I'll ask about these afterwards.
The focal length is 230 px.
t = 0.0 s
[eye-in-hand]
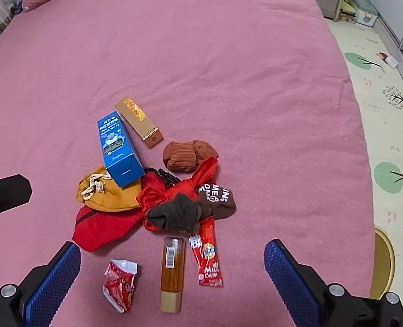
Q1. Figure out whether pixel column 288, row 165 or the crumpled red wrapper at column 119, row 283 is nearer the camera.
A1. crumpled red wrapper at column 119, row 283

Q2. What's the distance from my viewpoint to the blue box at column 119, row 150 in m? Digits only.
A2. 0.326

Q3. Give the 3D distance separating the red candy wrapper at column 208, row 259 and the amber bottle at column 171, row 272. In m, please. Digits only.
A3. 0.059

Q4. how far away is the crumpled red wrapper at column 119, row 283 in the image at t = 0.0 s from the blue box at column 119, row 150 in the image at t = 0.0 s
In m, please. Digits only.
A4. 0.216

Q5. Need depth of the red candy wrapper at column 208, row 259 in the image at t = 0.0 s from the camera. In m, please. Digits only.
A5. 0.315

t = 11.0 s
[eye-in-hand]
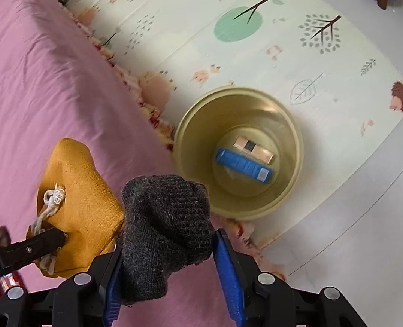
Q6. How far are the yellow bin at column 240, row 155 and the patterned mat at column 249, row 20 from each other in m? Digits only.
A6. 0.540

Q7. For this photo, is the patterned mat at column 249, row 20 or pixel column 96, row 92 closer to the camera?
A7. pixel column 96, row 92

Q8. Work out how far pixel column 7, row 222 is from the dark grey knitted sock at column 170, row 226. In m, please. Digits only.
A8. 0.447

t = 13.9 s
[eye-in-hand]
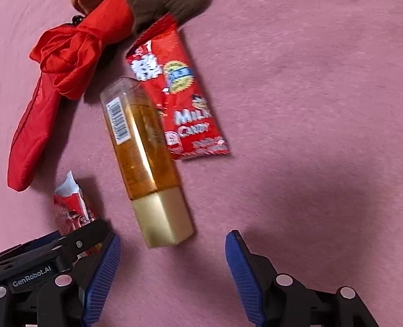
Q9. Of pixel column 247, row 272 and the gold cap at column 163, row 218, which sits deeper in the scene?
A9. gold cap at column 163, row 218

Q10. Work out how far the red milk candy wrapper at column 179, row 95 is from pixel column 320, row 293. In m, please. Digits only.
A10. 0.133

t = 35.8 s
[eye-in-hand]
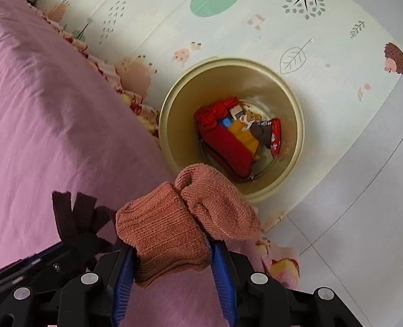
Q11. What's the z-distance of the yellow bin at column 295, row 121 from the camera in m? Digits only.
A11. 0.404

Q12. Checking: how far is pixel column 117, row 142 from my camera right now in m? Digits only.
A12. 0.303

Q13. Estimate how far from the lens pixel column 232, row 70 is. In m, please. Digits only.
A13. 0.464

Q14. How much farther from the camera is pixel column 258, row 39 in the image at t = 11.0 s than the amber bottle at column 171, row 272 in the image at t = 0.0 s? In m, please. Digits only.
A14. 0.439

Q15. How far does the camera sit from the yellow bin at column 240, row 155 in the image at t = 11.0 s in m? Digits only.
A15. 0.704

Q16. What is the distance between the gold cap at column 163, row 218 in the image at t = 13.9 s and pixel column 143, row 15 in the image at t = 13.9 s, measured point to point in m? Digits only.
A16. 0.145

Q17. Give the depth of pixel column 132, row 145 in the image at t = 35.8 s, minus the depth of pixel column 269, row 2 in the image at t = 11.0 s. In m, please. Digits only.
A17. -0.409

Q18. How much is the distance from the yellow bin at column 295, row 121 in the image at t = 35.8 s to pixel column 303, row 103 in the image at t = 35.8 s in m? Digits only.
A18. 0.287

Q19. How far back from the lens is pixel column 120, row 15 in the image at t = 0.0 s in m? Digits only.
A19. 0.655

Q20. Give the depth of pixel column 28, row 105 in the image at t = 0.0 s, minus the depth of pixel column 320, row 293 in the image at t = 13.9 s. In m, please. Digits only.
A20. 0.476

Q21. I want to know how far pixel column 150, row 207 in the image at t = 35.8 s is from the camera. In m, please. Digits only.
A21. 0.106

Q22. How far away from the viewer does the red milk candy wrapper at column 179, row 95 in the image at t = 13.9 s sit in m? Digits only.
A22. 0.143

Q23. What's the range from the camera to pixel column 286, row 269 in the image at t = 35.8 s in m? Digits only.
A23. 0.380

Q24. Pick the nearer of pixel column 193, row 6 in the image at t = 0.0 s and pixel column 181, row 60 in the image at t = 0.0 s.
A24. pixel column 181, row 60 in the image at t = 0.0 s

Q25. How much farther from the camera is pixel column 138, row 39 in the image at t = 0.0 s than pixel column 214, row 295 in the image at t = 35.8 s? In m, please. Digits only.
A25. 0.356

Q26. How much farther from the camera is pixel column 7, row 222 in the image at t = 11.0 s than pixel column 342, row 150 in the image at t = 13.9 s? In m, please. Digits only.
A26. 0.202

